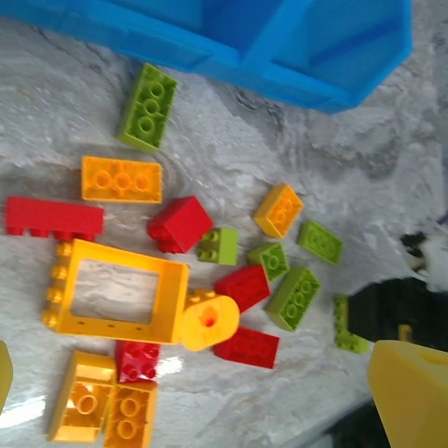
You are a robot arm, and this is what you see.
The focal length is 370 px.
remaining gripper advance to the yellow frame-shaped lego located at (163, 330) (centimetres):
15.9
tool-frame planar gripper move to the green brick located at (147, 112) (centimetres; use signs: + is left and up):
[+3.3, +2.7]
fingertip plane to the green brick located at (147, 112) (centimetres):
23.2
fingertip-to-yellow frame-shaped lego located at (163, 330) lateral offset (centimetres; positive means left):
+1.9
